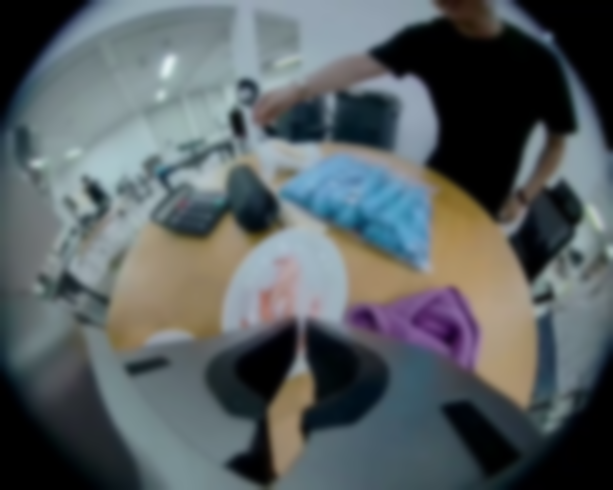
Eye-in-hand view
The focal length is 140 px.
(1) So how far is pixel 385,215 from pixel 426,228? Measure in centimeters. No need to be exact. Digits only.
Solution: 7
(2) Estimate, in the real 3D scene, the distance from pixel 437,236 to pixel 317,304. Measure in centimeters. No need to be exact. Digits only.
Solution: 24
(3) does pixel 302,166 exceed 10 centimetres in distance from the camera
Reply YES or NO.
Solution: YES
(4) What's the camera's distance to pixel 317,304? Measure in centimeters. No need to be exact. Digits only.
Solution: 14
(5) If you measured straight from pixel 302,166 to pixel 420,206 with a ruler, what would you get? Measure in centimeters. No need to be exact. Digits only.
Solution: 25
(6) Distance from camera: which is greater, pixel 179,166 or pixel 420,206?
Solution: pixel 179,166
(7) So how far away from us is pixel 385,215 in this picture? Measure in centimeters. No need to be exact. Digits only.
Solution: 18
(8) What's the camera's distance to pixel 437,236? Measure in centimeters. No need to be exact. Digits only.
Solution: 20
